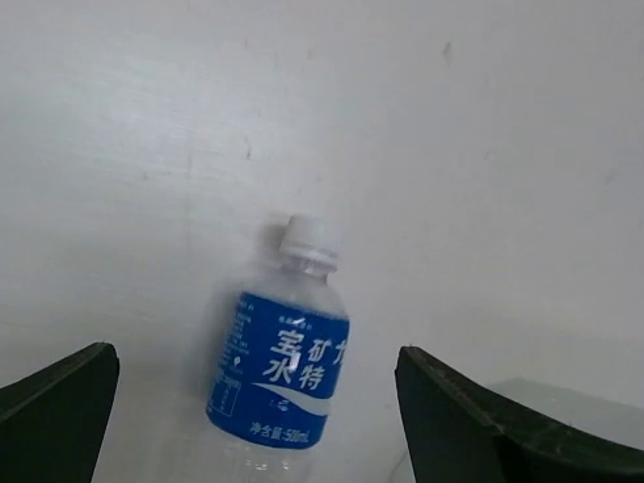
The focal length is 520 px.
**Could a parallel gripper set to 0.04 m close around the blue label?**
No

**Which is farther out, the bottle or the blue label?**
The bottle

